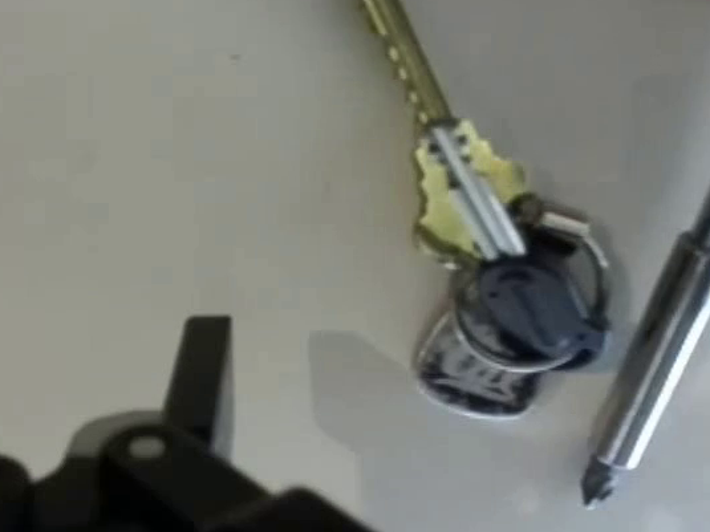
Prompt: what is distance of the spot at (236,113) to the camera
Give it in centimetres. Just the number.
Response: 16.8

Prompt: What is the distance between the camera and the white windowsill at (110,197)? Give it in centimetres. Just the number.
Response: 17.4

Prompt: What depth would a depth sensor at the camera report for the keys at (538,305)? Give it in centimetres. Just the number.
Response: 17.7

